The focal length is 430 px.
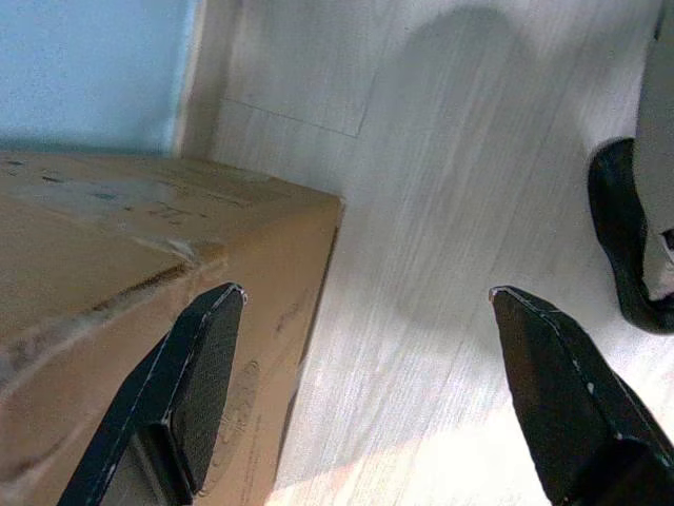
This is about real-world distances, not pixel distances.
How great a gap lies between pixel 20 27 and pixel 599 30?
0.509 meters

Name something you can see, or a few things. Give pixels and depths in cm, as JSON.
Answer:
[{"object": "pale wood floor", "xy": [421, 210], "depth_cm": 50.4}, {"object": "cardboard box", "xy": [116, 285], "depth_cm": 16.6}]

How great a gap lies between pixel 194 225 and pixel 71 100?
0.185 m

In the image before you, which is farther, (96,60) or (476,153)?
(476,153)

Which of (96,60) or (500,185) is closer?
(96,60)

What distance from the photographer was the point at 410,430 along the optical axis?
54.9 cm

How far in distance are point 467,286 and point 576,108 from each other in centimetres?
22.4

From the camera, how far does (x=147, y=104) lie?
42.8 centimetres

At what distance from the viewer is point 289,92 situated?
51.4 centimetres

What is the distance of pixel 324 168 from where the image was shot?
51.9cm

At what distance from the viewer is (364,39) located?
48.7 centimetres

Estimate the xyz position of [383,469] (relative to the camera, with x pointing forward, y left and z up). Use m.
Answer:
(0.566, -0.055, -0.290)

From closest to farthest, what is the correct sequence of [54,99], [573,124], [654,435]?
1. [654,435]
2. [54,99]
3. [573,124]

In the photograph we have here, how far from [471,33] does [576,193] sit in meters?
0.208

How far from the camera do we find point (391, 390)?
545 mm

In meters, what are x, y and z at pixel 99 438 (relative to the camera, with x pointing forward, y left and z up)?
(0.066, 0.037, -0.029)

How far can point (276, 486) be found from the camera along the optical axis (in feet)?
1.959

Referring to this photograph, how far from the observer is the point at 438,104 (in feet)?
1.582
